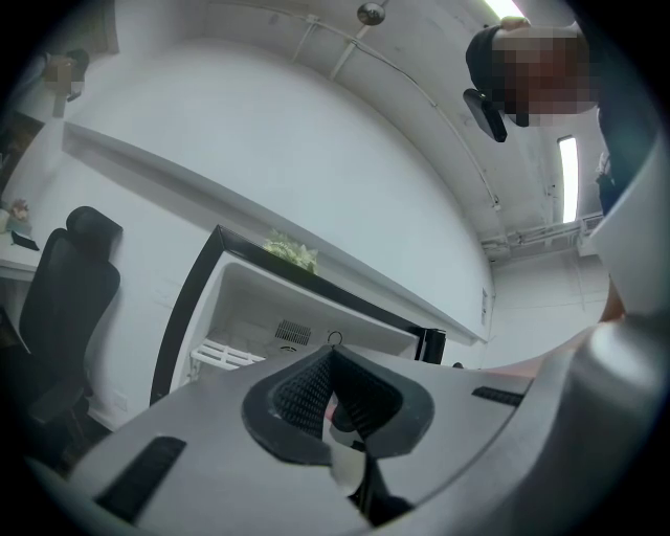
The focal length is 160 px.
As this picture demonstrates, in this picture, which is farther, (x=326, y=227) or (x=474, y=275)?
(x=474, y=275)

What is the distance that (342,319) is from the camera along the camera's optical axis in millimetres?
239

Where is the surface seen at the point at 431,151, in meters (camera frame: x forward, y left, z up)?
(1.314, -1.050, 1.255)

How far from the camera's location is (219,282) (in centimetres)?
15.5

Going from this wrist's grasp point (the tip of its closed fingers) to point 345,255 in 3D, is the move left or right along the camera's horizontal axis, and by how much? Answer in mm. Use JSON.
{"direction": "right", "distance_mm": 48}

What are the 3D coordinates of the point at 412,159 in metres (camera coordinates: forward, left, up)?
(1.265, -0.763, 1.049)

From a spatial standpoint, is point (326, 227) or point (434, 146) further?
point (434, 146)

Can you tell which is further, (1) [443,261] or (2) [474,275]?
(2) [474,275]

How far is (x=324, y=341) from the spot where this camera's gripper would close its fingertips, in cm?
33.7

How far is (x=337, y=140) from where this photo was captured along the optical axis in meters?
0.820

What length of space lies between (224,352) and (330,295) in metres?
0.165

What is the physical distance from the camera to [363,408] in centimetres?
7.2

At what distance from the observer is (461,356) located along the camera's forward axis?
1.359m

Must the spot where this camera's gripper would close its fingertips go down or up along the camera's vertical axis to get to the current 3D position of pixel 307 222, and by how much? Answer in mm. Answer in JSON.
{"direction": "up", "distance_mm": 242}

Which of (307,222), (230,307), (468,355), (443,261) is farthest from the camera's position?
(468,355)

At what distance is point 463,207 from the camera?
176.2 cm

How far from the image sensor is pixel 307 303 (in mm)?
207

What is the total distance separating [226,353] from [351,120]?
146.0 cm

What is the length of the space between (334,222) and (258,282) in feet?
1.907

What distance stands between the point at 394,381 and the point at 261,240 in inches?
26.93

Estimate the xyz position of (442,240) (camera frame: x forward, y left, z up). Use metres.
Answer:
(1.252, -0.972, 0.247)

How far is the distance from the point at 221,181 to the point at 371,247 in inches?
28.68

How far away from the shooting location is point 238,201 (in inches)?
21.70

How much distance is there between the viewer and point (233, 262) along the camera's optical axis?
0.156m

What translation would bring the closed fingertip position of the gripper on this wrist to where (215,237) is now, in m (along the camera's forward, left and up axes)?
(0.037, 0.137, 0.087)

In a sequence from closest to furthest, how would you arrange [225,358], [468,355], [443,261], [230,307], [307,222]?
[225,358] < [230,307] < [307,222] < [443,261] < [468,355]

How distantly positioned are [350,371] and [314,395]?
27 millimetres
